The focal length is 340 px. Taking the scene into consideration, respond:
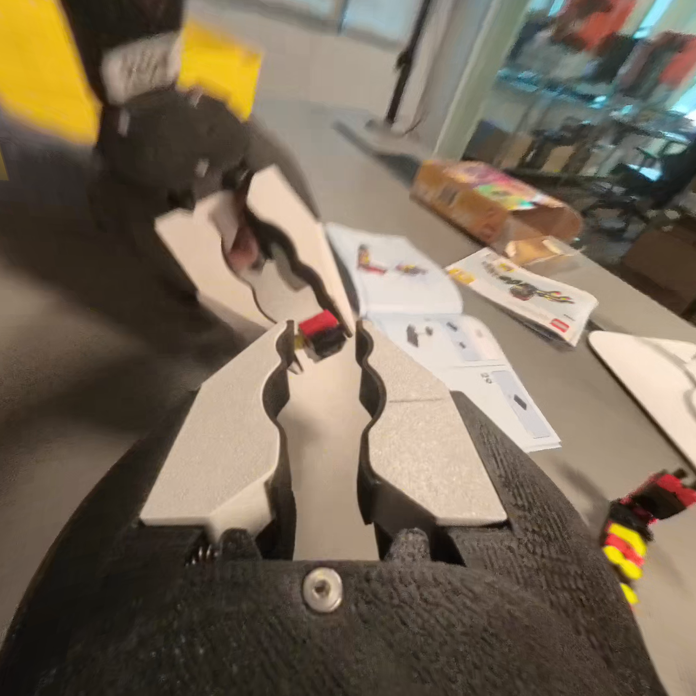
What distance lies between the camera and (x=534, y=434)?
238mm

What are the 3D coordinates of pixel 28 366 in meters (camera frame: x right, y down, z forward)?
(-0.178, 0.011, 0.176)

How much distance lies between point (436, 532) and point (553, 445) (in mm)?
214

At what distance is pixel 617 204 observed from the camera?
3.566 meters

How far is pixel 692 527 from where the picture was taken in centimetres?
21.8

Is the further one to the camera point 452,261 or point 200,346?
point 452,261

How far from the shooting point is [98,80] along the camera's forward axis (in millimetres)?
147

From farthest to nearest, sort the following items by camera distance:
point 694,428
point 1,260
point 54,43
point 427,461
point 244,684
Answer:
1. point 54,43
2. point 694,428
3. point 1,260
4. point 427,461
5. point 244,684

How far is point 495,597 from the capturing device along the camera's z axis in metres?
0.050

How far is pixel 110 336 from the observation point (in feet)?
0.671

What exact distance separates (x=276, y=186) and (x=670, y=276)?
9.475ft

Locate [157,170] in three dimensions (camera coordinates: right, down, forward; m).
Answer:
(-0.095, -0.088, 0.164)

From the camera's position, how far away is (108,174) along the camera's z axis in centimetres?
16.2

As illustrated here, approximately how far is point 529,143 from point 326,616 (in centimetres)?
425.3

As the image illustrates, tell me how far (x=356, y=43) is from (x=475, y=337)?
3332mm

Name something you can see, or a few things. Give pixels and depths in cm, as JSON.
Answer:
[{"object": "open instruction booklet", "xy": [416, 300], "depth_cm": 30.5}, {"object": "yellow bin", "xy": [18, 60], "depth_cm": 29.5}, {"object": "cardboard box", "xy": [490, 208], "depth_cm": 43.0}]

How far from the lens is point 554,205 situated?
47.4cm

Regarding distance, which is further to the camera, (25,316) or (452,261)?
(452,261)
